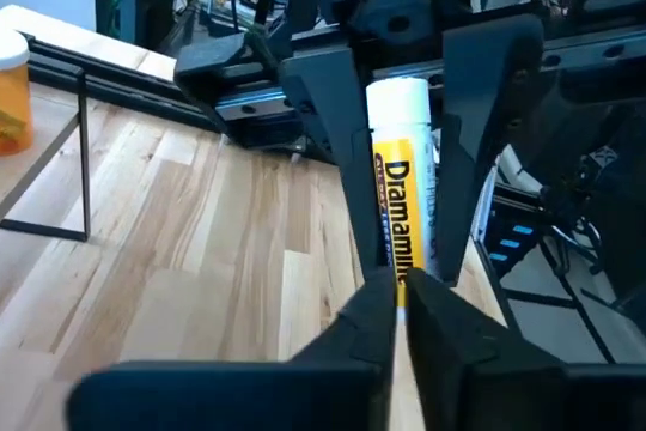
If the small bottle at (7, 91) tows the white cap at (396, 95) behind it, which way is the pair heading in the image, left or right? left
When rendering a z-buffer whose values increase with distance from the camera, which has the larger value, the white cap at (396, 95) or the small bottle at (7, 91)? the small bottle
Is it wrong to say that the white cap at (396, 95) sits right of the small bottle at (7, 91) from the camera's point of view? no
